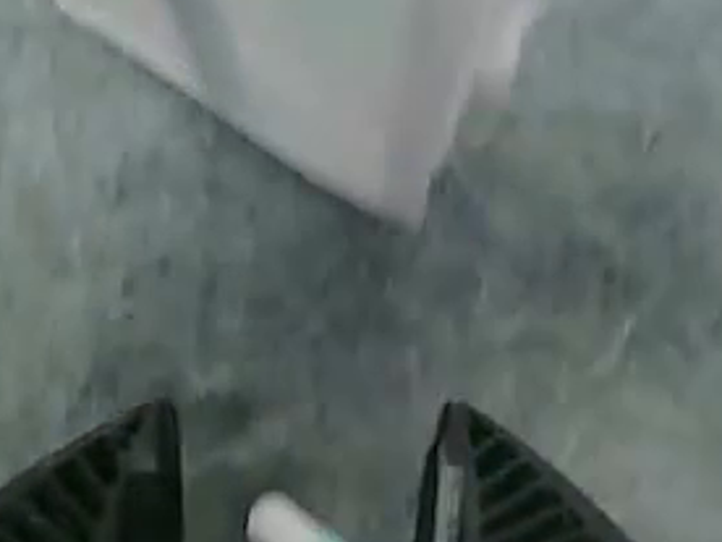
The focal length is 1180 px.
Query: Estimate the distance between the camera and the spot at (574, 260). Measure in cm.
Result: 31.2 centimetres.
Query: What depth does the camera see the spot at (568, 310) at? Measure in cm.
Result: 30.4 centimetres.
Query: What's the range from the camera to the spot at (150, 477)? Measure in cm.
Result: 11.7 centimetres.
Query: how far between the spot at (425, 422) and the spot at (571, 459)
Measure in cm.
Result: 3.5 centimetres.
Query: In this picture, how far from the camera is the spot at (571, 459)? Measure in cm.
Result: 28.5 centimetres.
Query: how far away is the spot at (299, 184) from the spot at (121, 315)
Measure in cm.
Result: 5.9 centimetres.
